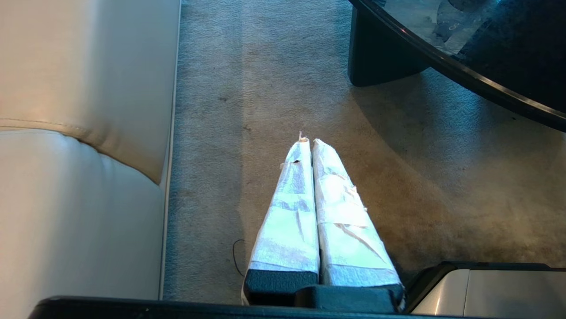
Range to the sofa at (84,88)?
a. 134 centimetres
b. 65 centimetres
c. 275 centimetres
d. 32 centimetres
d
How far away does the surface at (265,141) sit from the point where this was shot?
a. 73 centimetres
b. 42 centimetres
a
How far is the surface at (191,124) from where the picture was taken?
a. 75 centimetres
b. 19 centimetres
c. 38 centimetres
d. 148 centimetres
a
